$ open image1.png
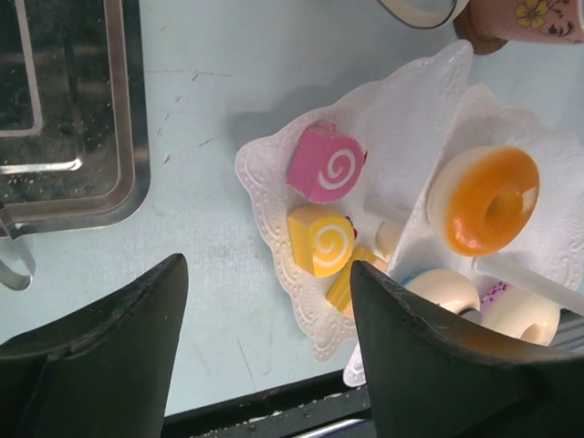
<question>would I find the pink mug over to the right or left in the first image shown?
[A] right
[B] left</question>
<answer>[A]</answer>
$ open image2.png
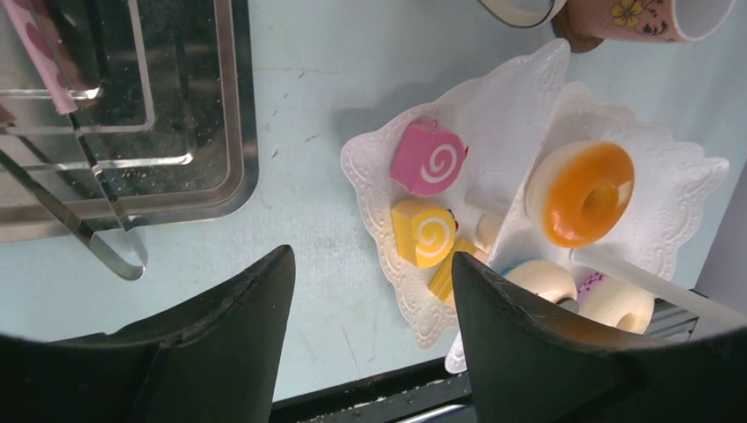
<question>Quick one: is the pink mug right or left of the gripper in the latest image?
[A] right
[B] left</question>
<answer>[A]</answer>
